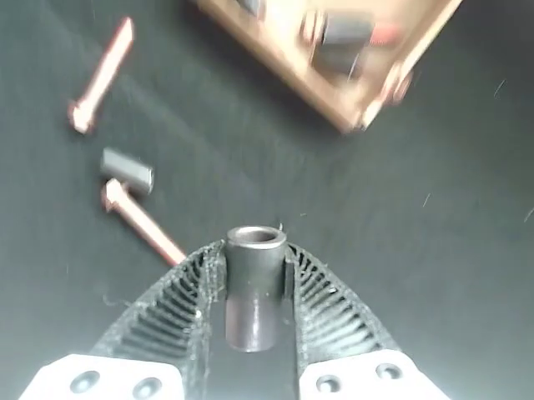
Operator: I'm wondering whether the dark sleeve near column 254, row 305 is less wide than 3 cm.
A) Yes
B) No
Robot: A)
